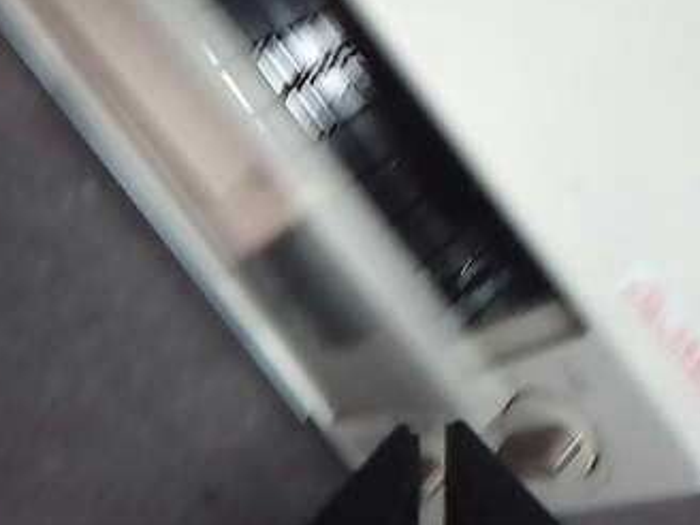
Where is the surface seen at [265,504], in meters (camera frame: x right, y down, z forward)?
(-0.037, 0.109, 0.441)

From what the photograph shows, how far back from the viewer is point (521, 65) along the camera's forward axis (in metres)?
0.314

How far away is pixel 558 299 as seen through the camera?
30.2cm

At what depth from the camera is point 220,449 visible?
43.8cm

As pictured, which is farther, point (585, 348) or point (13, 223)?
point (13, 223)

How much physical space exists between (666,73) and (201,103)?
0.593 feet

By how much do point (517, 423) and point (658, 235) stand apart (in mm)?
82

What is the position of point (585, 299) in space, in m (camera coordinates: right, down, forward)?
(0.073, 0.012, 0.293)

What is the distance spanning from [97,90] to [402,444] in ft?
1.119

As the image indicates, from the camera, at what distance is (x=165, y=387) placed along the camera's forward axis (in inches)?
17.09

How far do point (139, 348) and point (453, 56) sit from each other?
0.689ft

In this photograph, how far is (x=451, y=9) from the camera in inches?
11.98

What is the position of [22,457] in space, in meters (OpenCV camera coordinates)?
(-0.128, 0.076, 0.394)

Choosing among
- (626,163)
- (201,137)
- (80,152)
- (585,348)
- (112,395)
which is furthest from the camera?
(80,152)

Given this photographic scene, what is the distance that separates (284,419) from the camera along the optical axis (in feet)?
1.509

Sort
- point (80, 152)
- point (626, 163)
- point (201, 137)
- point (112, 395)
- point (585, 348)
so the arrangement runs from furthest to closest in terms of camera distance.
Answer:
point (80, 152), point (112, 395), point (201, 137), point (626, 163), point (585, 348)

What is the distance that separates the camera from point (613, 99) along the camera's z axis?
335 millimetres

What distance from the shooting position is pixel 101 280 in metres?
0.434

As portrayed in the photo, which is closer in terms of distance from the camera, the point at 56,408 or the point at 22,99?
the point at 56,408

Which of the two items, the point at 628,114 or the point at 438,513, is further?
the point at 438,513

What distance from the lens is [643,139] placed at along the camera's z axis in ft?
1.101

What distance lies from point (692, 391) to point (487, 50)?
12.9 cm

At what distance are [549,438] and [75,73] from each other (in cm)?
25.3
